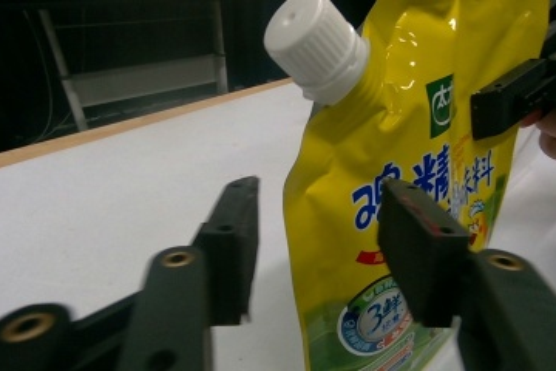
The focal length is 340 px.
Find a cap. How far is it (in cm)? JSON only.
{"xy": [315, 47], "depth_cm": 10.5}
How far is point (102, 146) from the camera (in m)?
0.41
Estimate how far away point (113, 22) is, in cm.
144.6
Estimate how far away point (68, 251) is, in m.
0.27
